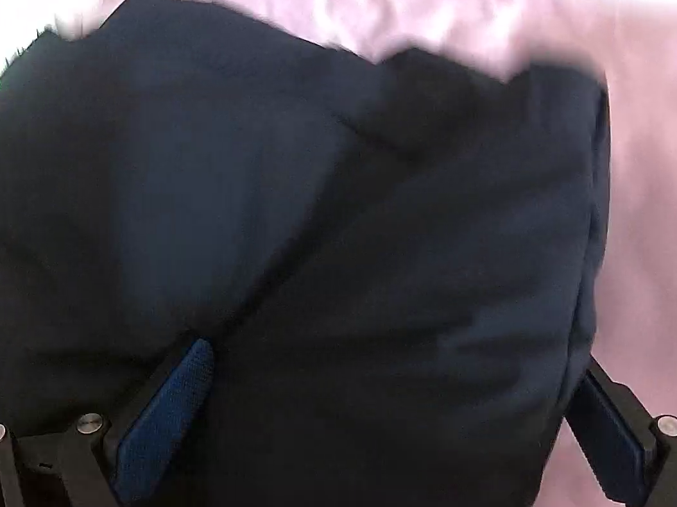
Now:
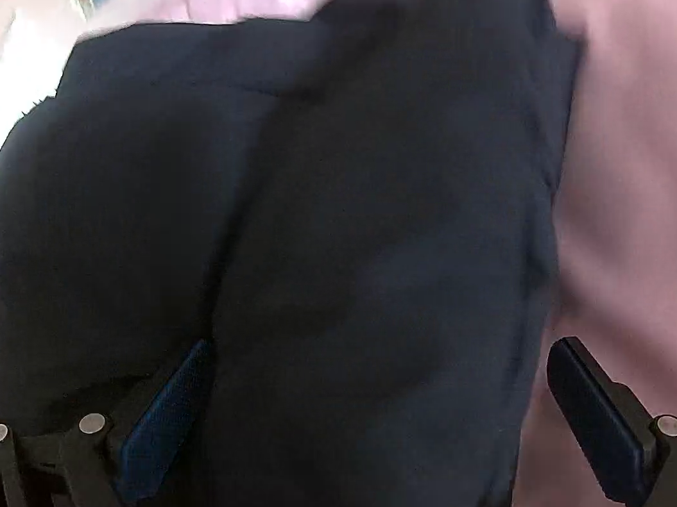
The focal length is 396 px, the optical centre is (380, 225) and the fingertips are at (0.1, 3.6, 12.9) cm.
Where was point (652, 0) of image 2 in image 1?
[669, 140]
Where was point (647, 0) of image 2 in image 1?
[664, 138]
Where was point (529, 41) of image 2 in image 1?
[591, 152]
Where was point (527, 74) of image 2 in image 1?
[592, 182]
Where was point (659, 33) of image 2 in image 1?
[670, 172]
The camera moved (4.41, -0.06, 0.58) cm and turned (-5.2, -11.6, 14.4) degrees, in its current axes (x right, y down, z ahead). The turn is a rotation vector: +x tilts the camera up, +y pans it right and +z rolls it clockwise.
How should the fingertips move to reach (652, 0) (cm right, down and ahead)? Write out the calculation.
Match in image 1: (669, 140)
Lens distortion: noticeable, but triangulation still works here
With the camera's turn undone = (669, 140) rotated by (5.2, 11.6, -14.4) degrees = (784, -17)
Parallax in x = 784 - 652 = 132 px
Pixels from centre = 784 - 380 = 404 px
Depth = (focal length * move right - pixels from centre * move ahead) / parallax = (396 * 4.41 - 404 * 0.58) / 132 = (1746.36 - 234.32) / 132 = 1512.04 / 132 = 11.5 cm
Right of the camera ≈ 11.4 cm
Down from the camera ≈ -9.4 cm
Offset = (right, down, depth) - fingertips = (11.4, -9.4, 11.5) - (0.1, 3.6, 12.9) = (11.3, -13.0, -1.4) cm
Between the fingers? no
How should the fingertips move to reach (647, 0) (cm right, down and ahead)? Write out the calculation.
Match in image 1: (664, 138)
Lens distortion: noticeable, but triangulation still works here
With the camera's turn undone = (664, 138) rotated by (5.2, 11.6, -14.4) degrees = (776, -17)
Parallax in x = 776 - 647 = 129 px
Pixels from centre = 776 - 380 = 396 px
Depth = (focal length * move right - pixels from centre * move ahead) / parallax = (396 * 4.41 - 396 * 0.58) / 129 = (1746.36 - 229.68) / 129 = 1516.68 / 129 = 11.8 cm
Right of the camera ≈ 11.3 cm
Down from the camera ≈ -9.5 cm
Offset = (right, down, depth) - fingertips = (11.3, -9.5, 11.8) - (0.1, 3.6, 12.9) = (11.2, -13.1, -1.1) cm
Between the fingers? no
